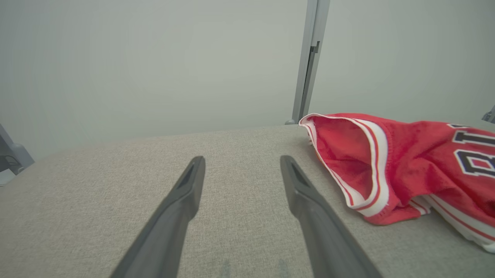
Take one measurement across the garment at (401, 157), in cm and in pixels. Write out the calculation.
Physical span ≈ 10.9 cm
Endpoints: (392, 222), (406, 123)
Apparent span = √((406 - 392)² + (222 - 123)²) = 100 px
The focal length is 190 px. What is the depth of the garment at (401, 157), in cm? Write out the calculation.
Distance = focal length · physical span / apparent span = 190 · 10.9 / 100 = 20.7 cm
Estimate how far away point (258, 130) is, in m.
0.402
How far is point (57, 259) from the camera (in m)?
0.170
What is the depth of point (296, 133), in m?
0.379
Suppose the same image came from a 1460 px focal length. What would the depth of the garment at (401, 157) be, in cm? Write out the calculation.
Distance = focal length · physical span / apparent span = 1460 · 10.9 / 100 = 159.1 cm
